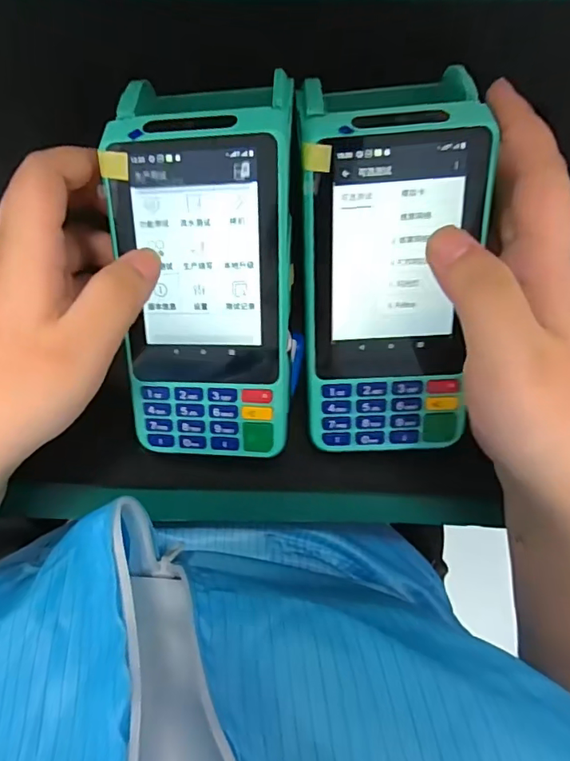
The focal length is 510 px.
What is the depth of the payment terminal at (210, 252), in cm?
23.0
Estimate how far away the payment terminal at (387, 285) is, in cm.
23.4
